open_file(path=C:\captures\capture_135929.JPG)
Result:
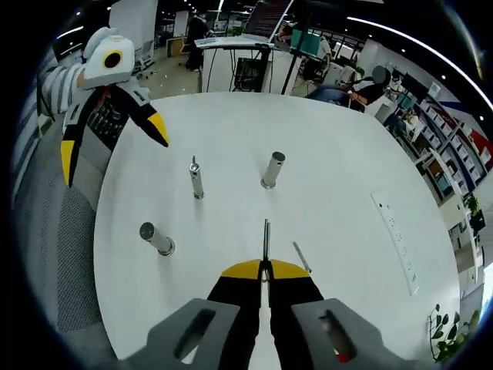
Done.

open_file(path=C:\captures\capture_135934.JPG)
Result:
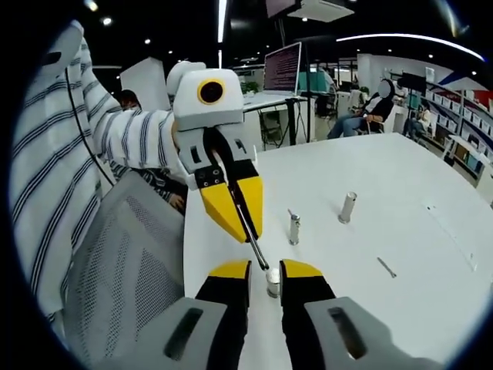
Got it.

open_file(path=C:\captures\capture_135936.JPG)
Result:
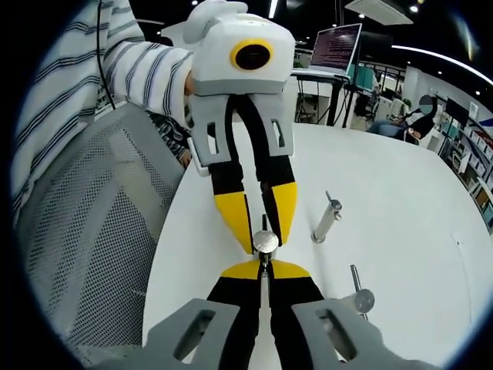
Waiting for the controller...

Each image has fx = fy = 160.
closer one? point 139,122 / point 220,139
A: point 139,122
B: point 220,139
B
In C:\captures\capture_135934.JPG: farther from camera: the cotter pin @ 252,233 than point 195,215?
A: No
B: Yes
A
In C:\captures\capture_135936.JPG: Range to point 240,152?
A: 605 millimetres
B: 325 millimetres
B
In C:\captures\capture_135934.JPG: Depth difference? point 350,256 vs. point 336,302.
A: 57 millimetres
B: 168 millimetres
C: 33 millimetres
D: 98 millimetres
B
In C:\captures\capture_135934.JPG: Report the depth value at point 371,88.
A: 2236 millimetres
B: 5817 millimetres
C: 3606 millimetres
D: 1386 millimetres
C
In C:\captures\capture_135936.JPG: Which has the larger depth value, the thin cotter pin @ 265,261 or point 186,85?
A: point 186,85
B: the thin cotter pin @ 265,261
A
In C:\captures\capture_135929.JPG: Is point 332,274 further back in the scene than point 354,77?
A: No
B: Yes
A
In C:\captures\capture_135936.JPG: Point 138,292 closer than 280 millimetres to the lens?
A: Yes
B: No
A
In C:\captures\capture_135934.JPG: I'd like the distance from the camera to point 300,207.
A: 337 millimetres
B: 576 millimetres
A
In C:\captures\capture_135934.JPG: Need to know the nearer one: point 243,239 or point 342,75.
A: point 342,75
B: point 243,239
B
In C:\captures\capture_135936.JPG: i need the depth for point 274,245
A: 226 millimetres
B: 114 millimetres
B
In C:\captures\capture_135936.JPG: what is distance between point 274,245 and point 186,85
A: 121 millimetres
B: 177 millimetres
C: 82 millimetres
B
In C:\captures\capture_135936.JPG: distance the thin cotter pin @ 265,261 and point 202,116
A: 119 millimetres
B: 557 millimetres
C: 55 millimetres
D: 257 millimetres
A
